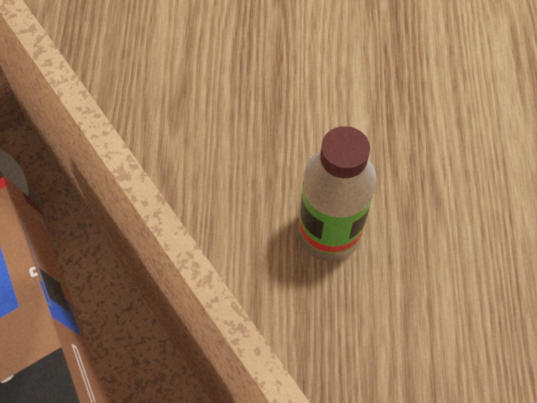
[request] How far away does pixel (21, 125) sit from the point where this was shot? Roughly is fine.
[reply] 65 centimeters
[request] Which one is closer up, the bottle at (336, 195) or pixel (9, 153)?
[reply] the bottle at (336, 195)
[request] pixel (105, 372) or pixel (13, 315) nearer to camera
[reply] pixel (13, 315)
[request] Not the pixel distance, the real one: how far is pixel (105, 372) from the bottle at (336, 195)? Roughly is fine.
[reply] 20 centimeters
[request] Which of these two is further from the camera: pixel (477, 388), pixel (10, 283)?
[reply] pixel (477, 388)
[request] Is pixel (154, 321) less than 40 centimeters from the camera? (yes/no)
[reply] no
[request] How far is pixel (13, 315) located from pixel (10, 283)? Roughly is fine.
[reply] 2 centimeters
[request] Find the distance between pixel (154, 321) and pixel (21, 125). Roughly is fine.
[reply] 20 centimeters
